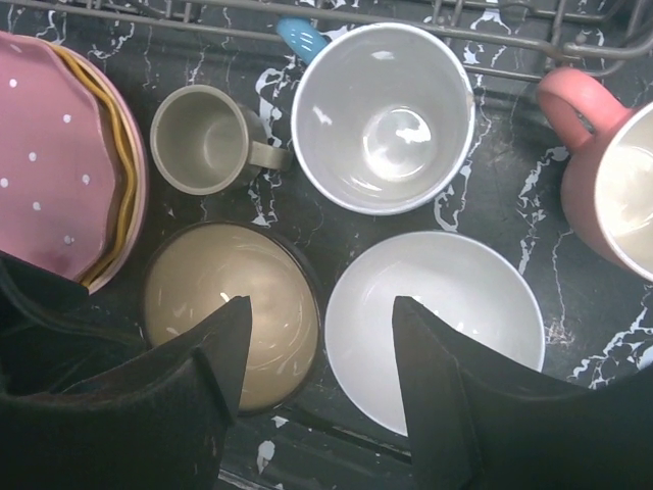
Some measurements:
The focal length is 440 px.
Question: What's the 3D distance the spot at <1, 186> to the spot at <413, 435>? No need to be exact.
Answer: Roughly 342 millimeters

Question: How far does the spot at <455, 356> lie from the point of view of this shot? No need to be exact.
Answer: Roughly 90 millimeters

Question: how far the spot at <455, 356> from the spot at <304, 433>
No need to be exact.
Answer: Roughly 285 millimeters

